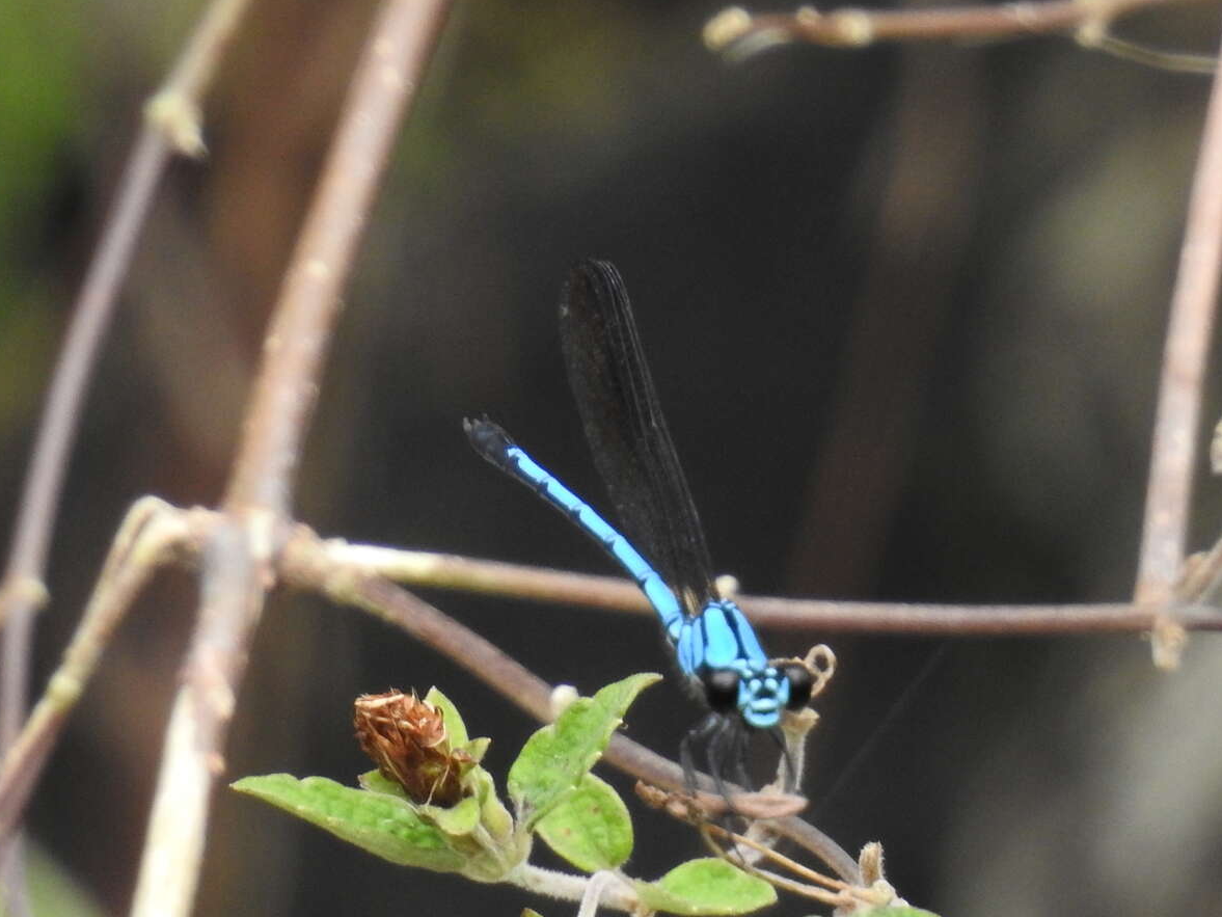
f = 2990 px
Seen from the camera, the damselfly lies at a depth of 0.24m.
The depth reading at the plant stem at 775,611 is 0.20m.
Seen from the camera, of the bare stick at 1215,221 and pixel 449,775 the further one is the bare stick at 1215,221.
